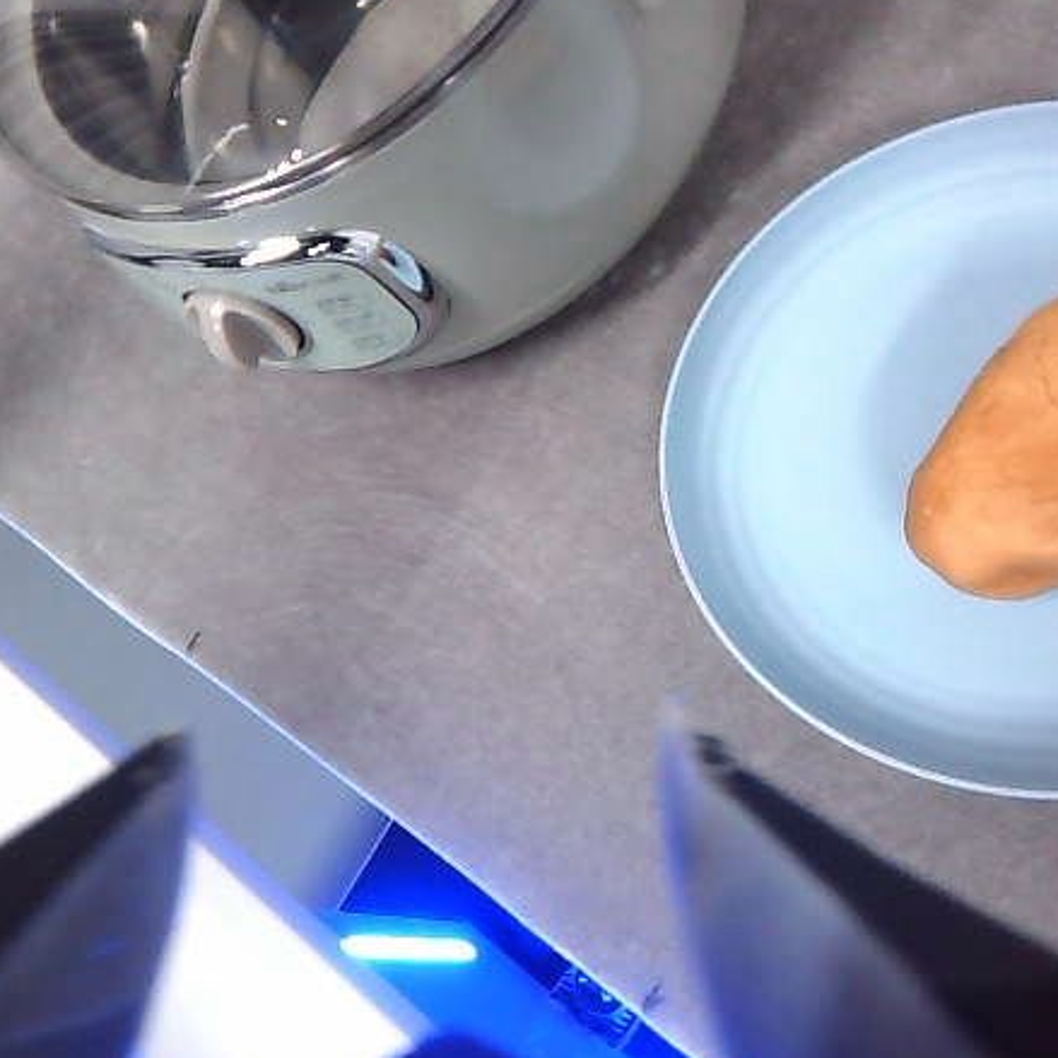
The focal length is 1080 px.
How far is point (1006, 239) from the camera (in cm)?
33.4
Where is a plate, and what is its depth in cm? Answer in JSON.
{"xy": [801, 526], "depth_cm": 34.0}
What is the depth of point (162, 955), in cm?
11.8
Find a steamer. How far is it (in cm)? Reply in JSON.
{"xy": [560, 167], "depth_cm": 31.8}
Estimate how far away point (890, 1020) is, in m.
0.08
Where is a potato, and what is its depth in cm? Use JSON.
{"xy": [1054, 442], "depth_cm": 26.7}
